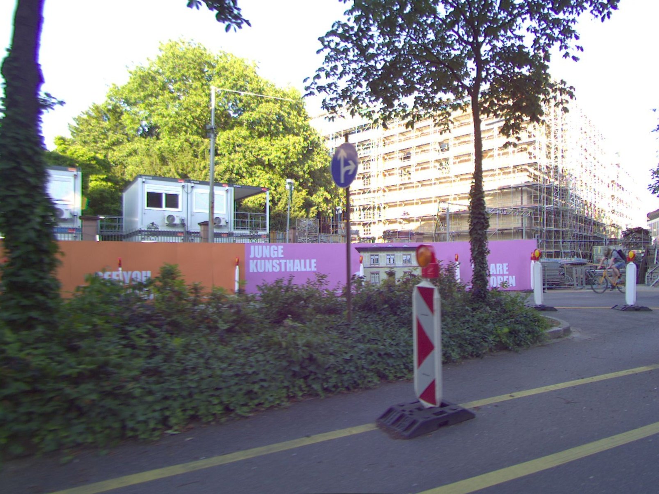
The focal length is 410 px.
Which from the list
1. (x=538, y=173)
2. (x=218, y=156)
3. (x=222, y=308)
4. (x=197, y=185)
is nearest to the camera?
(x=222, y=308)

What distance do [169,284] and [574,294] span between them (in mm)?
12905

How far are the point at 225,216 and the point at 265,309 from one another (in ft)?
62.4

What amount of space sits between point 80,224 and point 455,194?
36.0m

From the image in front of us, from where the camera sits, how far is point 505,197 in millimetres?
40913

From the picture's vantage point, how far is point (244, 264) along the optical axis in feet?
47.5

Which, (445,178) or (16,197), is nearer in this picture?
(16,197)

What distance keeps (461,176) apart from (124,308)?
145 ft

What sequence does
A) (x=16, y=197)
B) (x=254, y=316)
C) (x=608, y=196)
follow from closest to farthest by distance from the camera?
(x=16, y=197) → (x=254, y=316) → (x=608, y=196)

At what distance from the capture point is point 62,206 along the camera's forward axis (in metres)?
19.7

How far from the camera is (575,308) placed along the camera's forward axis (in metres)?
10.0

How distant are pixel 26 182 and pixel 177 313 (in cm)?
214

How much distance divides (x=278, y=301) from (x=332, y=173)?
1.90 m

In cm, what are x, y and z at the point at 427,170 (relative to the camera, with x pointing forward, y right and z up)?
(4806, 1179, 884)

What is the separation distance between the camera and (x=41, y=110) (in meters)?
3.89

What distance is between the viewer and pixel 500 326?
619 cm

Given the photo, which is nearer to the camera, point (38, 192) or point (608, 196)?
point (38, 192)

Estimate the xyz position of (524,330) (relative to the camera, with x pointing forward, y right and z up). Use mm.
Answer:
(6622, 3266, -1353)

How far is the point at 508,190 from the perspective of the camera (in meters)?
40.7

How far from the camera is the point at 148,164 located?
33471 millimetres

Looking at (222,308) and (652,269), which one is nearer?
(222,308)

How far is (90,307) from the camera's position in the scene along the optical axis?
4.83 metres

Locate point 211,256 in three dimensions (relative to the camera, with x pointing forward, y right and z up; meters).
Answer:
(14.08, -4.00, -0.31)
